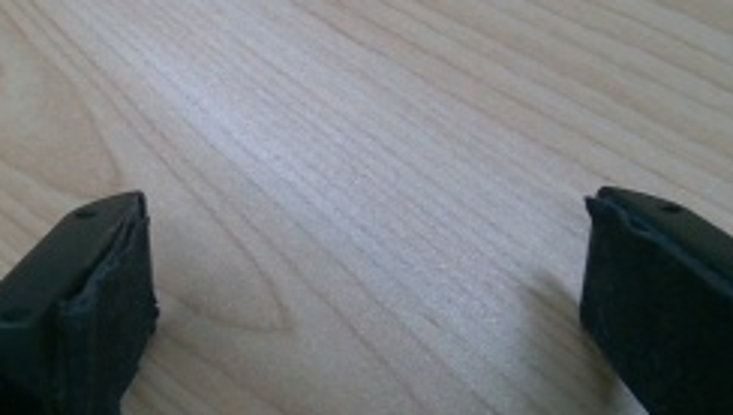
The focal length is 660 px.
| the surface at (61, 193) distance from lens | 115 mm |
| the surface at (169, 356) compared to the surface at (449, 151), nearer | the surface at (169, 356) |
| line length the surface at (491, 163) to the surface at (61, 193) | 80 mm |
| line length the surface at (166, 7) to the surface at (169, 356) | 76 mm |
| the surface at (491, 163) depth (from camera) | 125 mm |
